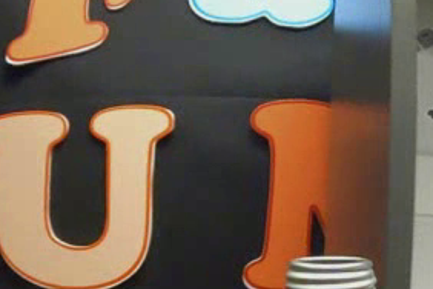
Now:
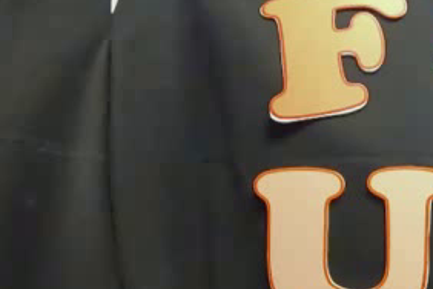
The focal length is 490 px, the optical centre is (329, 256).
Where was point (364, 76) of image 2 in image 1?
[108, 14]
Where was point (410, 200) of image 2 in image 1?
[133, 142]
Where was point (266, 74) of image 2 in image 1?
[15, 18]
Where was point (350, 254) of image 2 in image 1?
[74, 205]
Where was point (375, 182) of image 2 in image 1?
[98, 123]
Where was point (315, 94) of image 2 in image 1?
[53, 34]
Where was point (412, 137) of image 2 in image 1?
[151, 76]
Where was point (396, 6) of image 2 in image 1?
out of view
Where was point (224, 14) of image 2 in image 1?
out of view
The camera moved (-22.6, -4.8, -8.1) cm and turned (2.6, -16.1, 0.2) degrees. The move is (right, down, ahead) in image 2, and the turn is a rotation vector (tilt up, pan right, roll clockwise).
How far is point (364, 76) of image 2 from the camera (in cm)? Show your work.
Same point in image 1: (108, 14)
Lens distortion: too large to triangulate
Depth ≈ 83.1 cm
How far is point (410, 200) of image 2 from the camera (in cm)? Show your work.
Same point in image 1: (133, 142)
Lens distortion: too large to triangulate
Depth ≈ 80.9 cm
